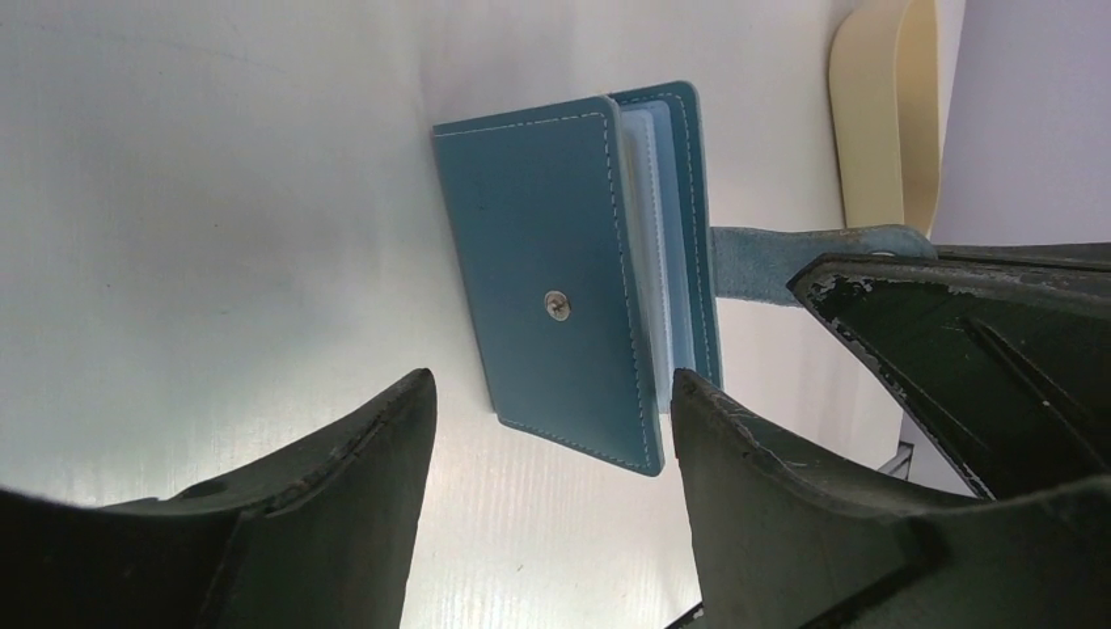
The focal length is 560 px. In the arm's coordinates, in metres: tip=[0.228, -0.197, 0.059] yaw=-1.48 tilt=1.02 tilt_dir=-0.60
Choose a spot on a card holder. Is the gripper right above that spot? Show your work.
Card holder: at (550, 249)
Going straight down, the gripper lands at: (434, 351)
Error right in the picture ≈ 0.008 m
Error up in the picture ≈ 0.035 m
Picture right, in the arm's axes = (cos(yaw), sin(yaw)) = (cos(-1.48), sin(-1.48)) = (0.091, -0.996)
Picture up, in the arm's axes = (-sin(yaw), cos(yaw)) = (0.996, 0.091)
Move = error right × picture right + error up × picture up = 0.008 × (0.091, -0.996) + 0.035 × (0.996, 0.091) = (0.036, -0.005) m
Target = tip + move = (0.228, -0.197) + (0.036, -0.005) = (0.264, -0.202) m
Distance to move = √(0.036² + (-0.005)²) = 0.036 m
Lined up (within 0.02 m)? 0.036 ≥ 0.02, so no
